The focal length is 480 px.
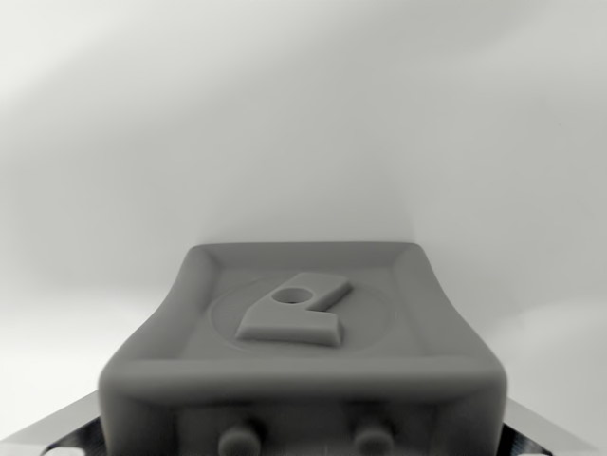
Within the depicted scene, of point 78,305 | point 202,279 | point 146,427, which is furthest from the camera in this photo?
point 78,305

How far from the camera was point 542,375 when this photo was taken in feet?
0.407

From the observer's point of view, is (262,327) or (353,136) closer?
(262,327)

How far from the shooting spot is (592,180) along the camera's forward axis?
109 millimetres

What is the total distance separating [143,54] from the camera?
0.103 metres

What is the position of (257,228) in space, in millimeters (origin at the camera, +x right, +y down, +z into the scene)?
(-13, 0, 113)

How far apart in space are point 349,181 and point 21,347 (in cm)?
9.3

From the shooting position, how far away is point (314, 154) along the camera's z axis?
10.8cm

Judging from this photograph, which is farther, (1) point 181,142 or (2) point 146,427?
(1) point 181,142

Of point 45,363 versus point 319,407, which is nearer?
point 319,407

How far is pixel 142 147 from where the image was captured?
0.108 m

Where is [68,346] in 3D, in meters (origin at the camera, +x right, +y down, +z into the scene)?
(-0.062, 0.030, 0.123)

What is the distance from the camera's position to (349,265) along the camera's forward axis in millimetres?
111

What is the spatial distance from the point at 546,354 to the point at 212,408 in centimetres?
9.3

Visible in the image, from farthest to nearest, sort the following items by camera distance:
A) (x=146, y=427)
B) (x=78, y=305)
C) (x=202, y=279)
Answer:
(x=78, y=305) → (x=202, y=279) → (x=146, y=427)

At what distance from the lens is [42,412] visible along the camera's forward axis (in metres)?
0.129

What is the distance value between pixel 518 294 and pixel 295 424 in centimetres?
7.4

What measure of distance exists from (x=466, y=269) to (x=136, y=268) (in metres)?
0.080

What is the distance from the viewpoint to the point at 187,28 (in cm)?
10.1

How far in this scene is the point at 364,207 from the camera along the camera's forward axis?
4.40 inches

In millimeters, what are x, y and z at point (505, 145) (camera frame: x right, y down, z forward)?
(43, -19, 107)

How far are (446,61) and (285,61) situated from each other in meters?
0.034
